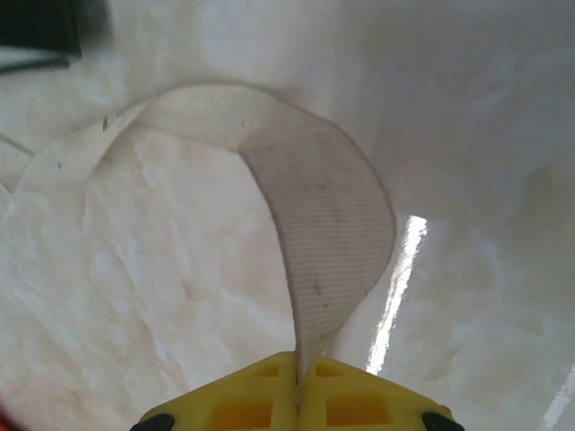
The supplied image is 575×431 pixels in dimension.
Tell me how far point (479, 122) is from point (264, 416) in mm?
100

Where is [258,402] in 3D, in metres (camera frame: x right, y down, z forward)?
(-0.005, 0.034, 0.070)

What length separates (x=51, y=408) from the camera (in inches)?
12.02

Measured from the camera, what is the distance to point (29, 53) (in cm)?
13.5

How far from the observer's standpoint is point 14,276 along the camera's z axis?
251 mm

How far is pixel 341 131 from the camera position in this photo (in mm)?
132

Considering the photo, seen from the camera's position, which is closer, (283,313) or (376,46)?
(376,46)

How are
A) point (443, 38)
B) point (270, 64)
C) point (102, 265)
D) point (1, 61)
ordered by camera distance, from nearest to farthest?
point (443, 38), point (270, 64), point (1, 61), point (102, 265)

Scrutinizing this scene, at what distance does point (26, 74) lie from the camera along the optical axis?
17.9 cm

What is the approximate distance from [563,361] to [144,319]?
0.194 meters

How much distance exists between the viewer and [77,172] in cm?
19.0

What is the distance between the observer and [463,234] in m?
0.129

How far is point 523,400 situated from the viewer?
14.3 centimetres

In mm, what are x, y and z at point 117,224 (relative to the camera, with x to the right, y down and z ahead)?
(-84, 4, 193)

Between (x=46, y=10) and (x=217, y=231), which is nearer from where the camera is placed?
(x=46, y=10)

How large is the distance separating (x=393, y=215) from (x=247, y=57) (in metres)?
0.074

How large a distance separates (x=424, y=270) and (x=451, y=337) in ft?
0.097

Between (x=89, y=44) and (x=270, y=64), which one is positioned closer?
(x=270, y=64)

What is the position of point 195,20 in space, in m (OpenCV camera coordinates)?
(-0.032, -0.068, 0.138)

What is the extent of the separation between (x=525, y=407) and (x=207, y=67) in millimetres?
174

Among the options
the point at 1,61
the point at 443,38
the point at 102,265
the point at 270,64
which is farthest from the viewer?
the point at 102,265

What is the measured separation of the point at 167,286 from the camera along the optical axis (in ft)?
0.644

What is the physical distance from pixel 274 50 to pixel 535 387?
0.500 ft
